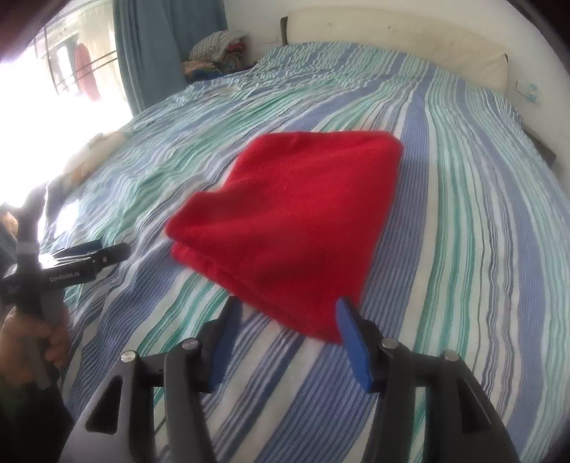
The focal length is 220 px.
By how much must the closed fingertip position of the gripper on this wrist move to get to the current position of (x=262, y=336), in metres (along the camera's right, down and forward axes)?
(-0.018, 0.026, 0.011)

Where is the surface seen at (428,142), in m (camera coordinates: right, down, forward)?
(0.232, -0.168, 0.279)

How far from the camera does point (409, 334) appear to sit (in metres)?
0.13

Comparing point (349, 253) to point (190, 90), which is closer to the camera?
point (349, 253)

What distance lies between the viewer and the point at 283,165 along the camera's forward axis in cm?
23.1

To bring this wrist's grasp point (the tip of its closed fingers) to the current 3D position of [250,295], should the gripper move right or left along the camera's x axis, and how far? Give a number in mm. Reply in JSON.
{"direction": "left", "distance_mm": 28}

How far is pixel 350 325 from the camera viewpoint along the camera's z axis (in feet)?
0.30

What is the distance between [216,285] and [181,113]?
2.229ft

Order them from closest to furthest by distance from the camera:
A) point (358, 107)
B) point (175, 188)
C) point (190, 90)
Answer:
point (175, 188) → point (358, 107) → point (190, 90)

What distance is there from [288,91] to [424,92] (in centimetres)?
61.2

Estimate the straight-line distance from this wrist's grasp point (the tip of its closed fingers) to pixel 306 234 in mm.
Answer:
57

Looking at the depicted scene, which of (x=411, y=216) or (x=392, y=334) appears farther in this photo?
(x=411, y=216)

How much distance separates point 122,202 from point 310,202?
298mm

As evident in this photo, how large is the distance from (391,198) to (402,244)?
53 millimetres

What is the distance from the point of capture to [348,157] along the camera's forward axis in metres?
0.22

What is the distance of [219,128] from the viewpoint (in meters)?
0.39

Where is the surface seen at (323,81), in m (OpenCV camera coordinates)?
(0.139, -0.632, 0.673)

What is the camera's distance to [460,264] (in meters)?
0.15

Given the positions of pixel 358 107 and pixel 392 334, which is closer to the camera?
pixel 392 334

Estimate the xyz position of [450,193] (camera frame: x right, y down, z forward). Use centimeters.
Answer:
(19.5, -6.1, 20.7)

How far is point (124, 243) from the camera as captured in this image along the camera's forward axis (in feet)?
0.59

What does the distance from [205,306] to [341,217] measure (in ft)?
0.42

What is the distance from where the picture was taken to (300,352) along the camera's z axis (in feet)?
0.43

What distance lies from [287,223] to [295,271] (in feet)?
0.14

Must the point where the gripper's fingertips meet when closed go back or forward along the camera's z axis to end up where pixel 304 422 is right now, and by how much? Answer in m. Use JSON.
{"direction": "back", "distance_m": 0.027}

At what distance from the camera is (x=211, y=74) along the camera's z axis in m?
1.48

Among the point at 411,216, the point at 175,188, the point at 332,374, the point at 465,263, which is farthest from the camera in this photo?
the point at 175,188
